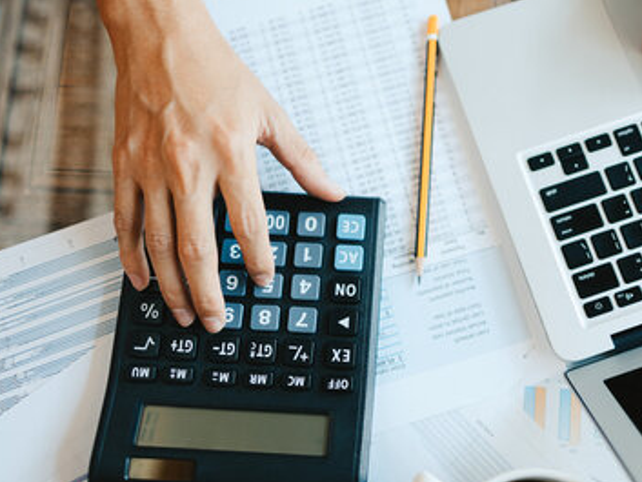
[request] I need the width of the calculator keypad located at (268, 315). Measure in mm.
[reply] My estimate is 143 mm.
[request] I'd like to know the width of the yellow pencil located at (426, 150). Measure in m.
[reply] 0.006 m, roughly.
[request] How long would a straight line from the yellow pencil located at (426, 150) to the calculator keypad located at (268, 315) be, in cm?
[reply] Approximately 13.7 cm.
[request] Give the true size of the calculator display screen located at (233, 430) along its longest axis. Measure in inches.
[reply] 3.9 in.
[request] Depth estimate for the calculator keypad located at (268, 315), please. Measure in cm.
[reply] Somewhere near 51.7 cm.
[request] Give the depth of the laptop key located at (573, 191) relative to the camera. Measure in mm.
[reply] Roughly 543 mm.
